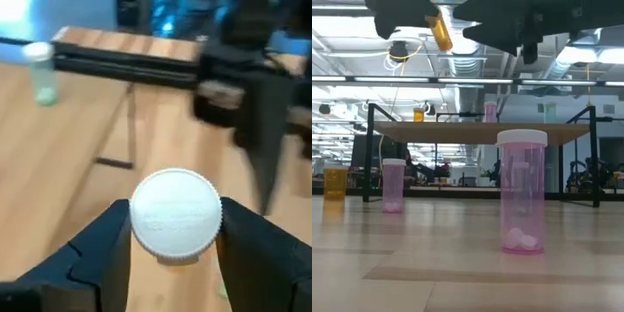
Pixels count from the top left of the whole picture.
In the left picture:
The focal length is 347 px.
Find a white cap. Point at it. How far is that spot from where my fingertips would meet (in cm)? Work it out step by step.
Where the fingertips would meet: pixel (171, 215), depth ≈ 11.0 cm
White cap: pixel (176, 213), depth ≈ 9.9 cm
Ahead = object depth - fingertip depth = 9.9 - 11.0 = -1.1 cm
Right of the fingertips ≈ 0.1 cm
Down from the fingertips ≈ -0.3 cm
Total distance = sqrt(ahead^2 + right^2 + down^2) = sqrt((-1.1)^2 + 0.1^2 + (-0.3)^2) = 1.1 cm
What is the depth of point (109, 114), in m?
0.370
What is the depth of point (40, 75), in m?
0.352
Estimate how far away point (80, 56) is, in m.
0.707
